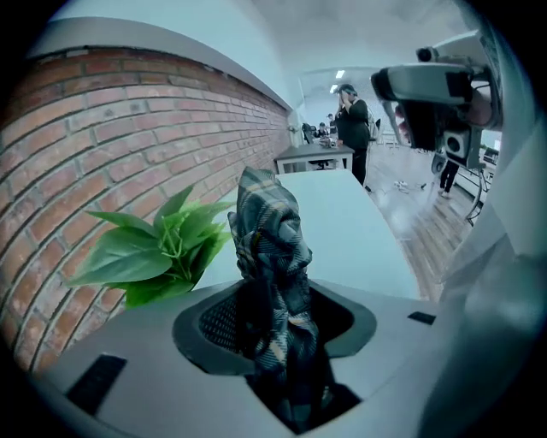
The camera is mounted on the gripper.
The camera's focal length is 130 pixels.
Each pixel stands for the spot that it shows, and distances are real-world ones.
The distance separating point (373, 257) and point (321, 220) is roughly 15.5 centimeters.
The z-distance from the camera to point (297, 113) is 204.5 centimeters.
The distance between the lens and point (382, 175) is 182.3 centimeters.
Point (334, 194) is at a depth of 41.8 centimeters.
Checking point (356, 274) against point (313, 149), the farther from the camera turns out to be point (313, 149).
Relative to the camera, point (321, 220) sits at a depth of 32.4 centimeters.
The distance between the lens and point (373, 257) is 19.6 centimeters.
